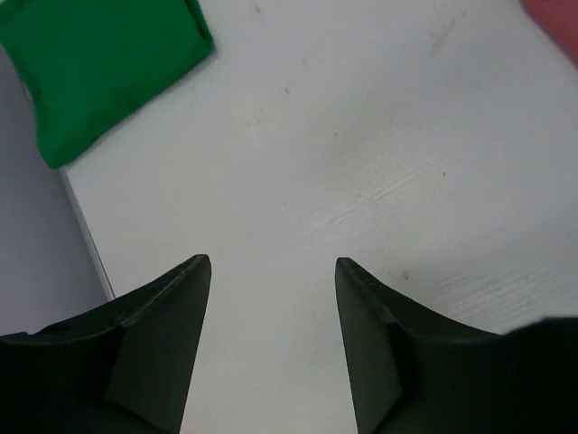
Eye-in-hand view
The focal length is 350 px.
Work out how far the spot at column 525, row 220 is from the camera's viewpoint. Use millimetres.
Approx. 250 millimetres.
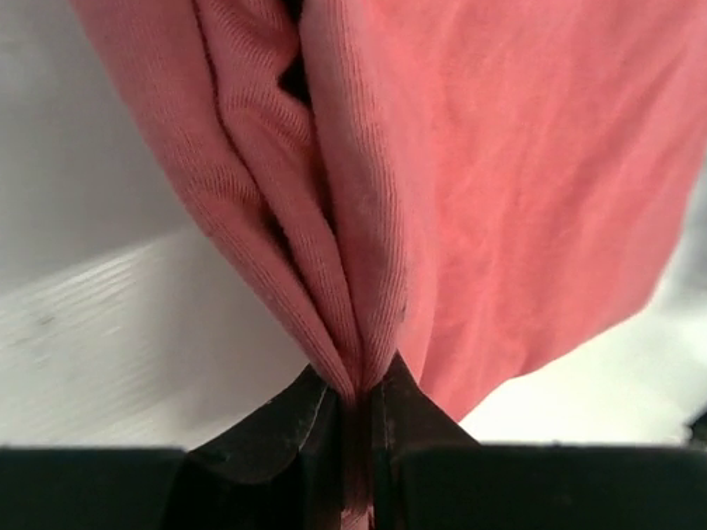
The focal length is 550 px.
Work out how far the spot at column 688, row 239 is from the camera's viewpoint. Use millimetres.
Approx. 369 millimetres.
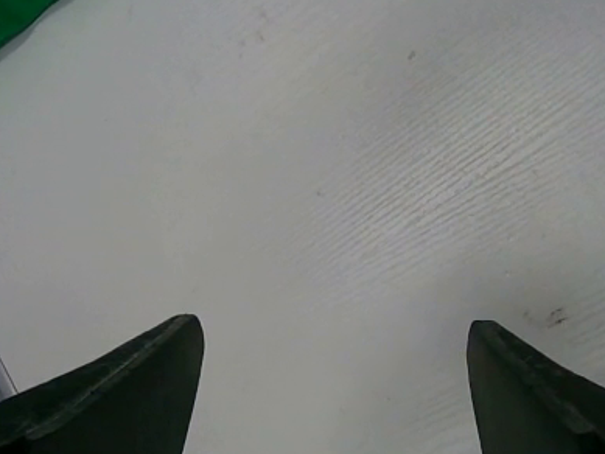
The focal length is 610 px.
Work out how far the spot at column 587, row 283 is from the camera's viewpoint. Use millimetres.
Approx. 241 millimetres.
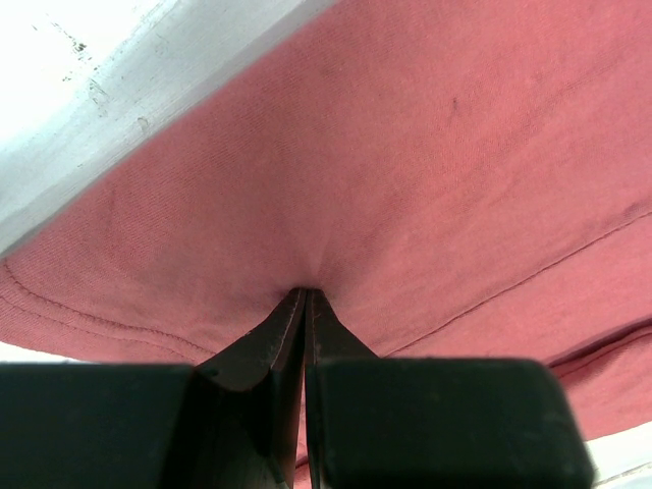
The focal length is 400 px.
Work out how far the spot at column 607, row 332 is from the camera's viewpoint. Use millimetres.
Approx. 196 millimetres.
